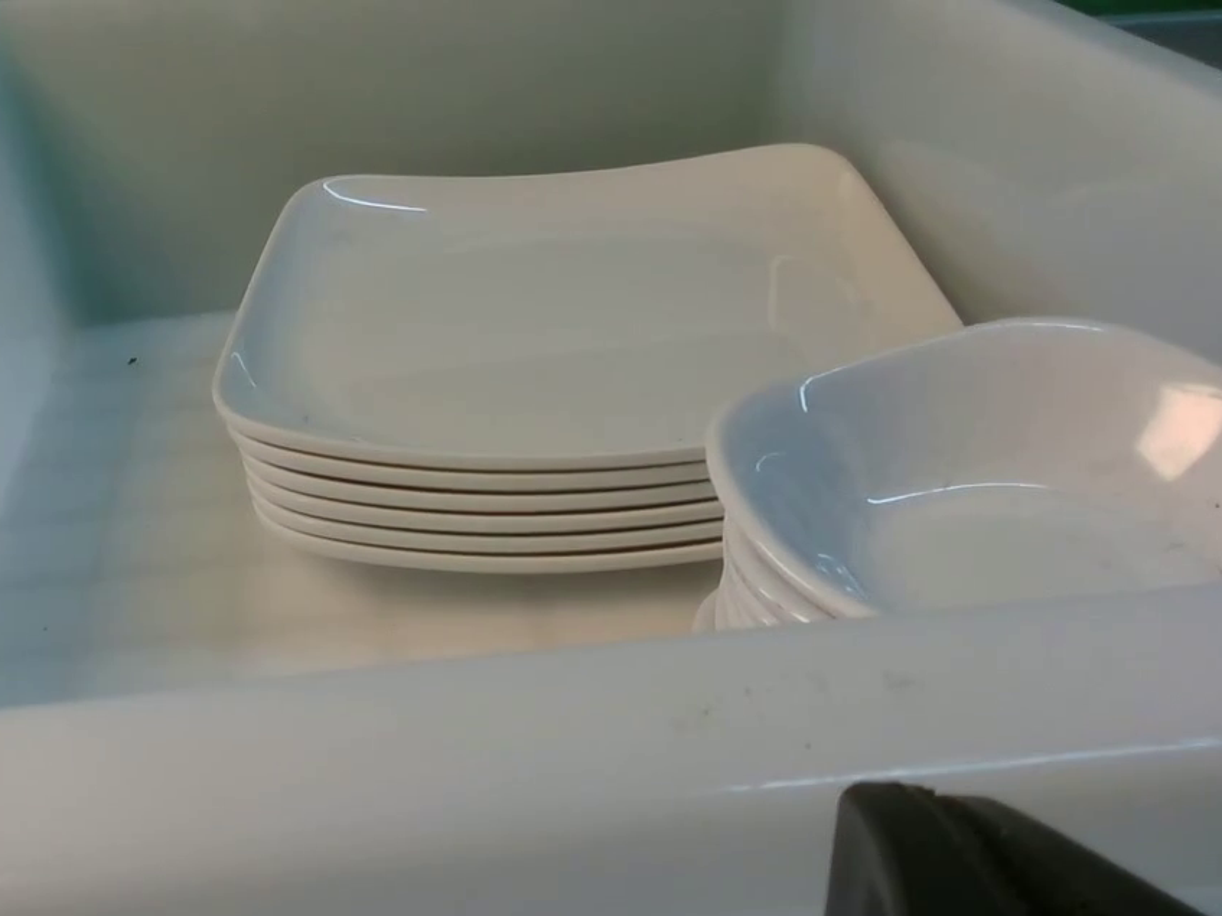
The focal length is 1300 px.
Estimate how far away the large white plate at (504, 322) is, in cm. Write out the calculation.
True size ≈ 23.6 cm
Edges: (230, 340), (936, 288)
Apparent size = √((936 − 230)² + (340 − 288)²) = 708 px
Depth = focal length × true size ÷ apparent size = 1300 × 23.6 ÷ 708 = 43.3 cm
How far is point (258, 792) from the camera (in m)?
0.140
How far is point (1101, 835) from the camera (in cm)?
14.2
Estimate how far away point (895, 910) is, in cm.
9.1
